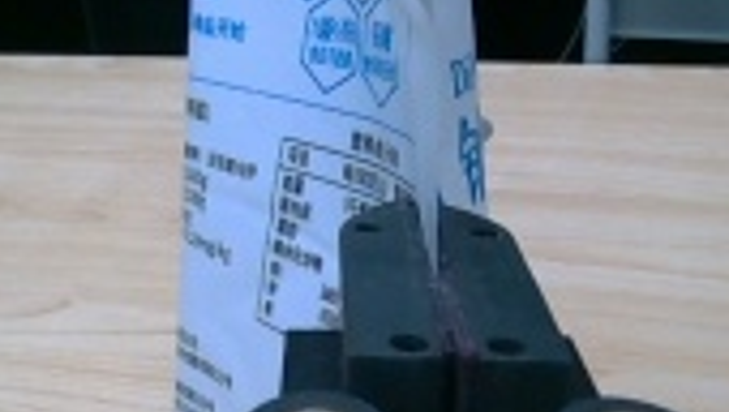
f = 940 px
Pixel (x=409, y=366) or pixel (x=619, y=10): which one is farther away from the camera?
a. pixel (x=409, y=366) b. pixel (x=619, y=10)
-> b
If I'm looking through this camera, how far away is pixel (x=6, y=152)?
a. 92.9 centimetres b. 20.7 centimetres c. 9.8 centimetres d. 43.8 centimetres
-> d
Now find how far pixel (x=409, y=366) is from pixel (x=598, y=216).
a. 39.3 centimetres b. 87.4 centimetres c. 26.4 centimetres d. 58.6 centimetres
-> c
In this photo, does pixel (x=405, y=229) lie less than 7 centimetres from the point the shot was taken from?
a. No b. Yes
-> a
Is the separation between pixel (x=568, y=324) and the camera under 10 centimetres?
a. Yes b. No
-> b
How far is pixel (x=709, y=49) from me, looking through this camera?
a. 156.5 centimetres b. 90.6 centimetres
-> a
